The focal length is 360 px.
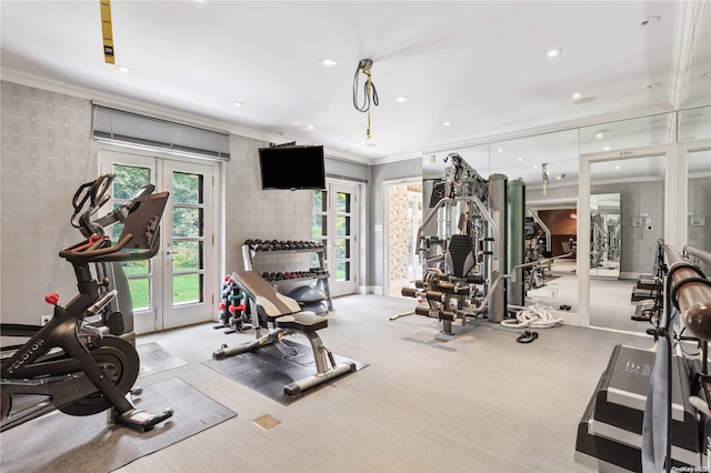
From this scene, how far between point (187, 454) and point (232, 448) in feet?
0.83

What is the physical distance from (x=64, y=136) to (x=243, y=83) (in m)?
1.97

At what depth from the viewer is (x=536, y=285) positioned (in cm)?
555

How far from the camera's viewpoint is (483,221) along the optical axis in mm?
5422

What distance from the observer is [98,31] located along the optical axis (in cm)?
281

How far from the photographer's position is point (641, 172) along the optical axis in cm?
651

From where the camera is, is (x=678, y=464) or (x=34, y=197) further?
(x=34, y=197)

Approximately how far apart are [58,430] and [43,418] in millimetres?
289

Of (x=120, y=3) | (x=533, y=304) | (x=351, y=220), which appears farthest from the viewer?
(x=351, y=220)

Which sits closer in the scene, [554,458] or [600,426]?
[600,426]

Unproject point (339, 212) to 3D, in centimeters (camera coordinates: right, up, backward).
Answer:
(-33, 48, -725)

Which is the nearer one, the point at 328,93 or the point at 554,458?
the point at 554,458

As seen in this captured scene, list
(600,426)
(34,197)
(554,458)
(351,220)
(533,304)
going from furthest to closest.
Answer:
1. (351,220)
2. (533,304)
3. (34,197)
4. (554,458)
5. (600,426)

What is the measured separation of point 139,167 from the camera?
454 cm

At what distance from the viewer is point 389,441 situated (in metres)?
2.22

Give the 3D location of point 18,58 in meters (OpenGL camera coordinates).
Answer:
(-3.02, 1.60, -3.21)

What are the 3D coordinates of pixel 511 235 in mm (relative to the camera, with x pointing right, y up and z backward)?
(2377, 8, -5453)

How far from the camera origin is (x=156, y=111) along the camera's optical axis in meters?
4.47

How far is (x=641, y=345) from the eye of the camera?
157 inches

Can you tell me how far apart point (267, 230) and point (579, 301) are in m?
4.65

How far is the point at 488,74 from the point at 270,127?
3169 mm

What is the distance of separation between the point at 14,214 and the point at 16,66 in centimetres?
140

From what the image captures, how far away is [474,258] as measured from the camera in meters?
4.83
